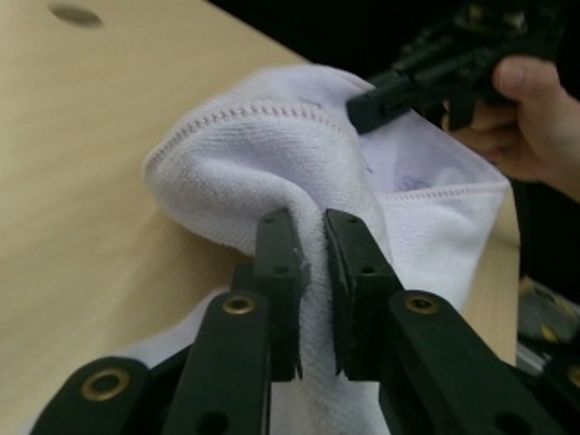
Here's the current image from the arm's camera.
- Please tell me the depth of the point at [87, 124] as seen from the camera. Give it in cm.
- 30.0 cm
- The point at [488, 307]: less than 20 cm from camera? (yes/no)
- no
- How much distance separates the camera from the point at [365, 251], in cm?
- 8.6 cm
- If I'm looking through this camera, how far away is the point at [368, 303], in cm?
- 7.7 cm
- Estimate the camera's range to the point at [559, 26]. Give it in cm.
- 25.7 cm
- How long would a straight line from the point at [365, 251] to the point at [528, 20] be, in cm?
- 25.1 cm
